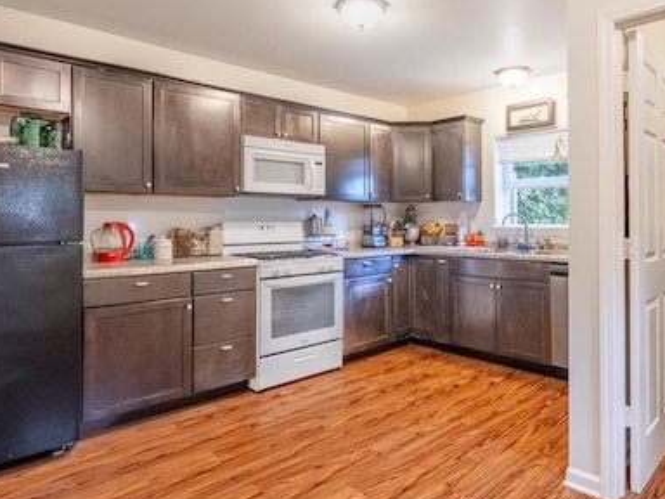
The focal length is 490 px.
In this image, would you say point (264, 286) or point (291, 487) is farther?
point (264, 286)

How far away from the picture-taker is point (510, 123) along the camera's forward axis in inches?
172

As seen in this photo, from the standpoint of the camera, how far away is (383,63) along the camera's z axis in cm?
383

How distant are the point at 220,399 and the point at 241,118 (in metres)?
1.97

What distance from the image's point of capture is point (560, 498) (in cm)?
202

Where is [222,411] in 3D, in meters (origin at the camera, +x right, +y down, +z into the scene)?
(-0.66, 0.99, 3.12)

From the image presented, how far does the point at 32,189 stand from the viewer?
246 cm

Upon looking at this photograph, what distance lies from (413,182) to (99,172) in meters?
2.76

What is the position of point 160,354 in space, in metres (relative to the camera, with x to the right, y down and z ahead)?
(-0.99, 0.61, 3.00)

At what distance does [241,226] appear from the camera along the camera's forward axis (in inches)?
159

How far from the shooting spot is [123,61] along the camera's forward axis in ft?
11.2

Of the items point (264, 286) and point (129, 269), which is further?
point (264, 286)

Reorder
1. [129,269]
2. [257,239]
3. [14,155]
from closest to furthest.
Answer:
[14,155] → [129,269] → [257,239]

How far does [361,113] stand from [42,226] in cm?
325

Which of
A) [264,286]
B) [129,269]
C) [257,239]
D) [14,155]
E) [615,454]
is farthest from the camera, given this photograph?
[257,239]

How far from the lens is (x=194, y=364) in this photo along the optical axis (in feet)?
10.3

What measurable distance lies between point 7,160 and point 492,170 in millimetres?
3763

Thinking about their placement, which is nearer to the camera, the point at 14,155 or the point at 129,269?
the point at 14,155

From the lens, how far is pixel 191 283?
312 centimetres

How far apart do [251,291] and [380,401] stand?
1.12m

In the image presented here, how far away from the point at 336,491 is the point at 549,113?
349 cm

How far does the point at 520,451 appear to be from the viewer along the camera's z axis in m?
2.44

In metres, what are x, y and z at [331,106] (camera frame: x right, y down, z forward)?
(0.01, -1.40, 4.72)
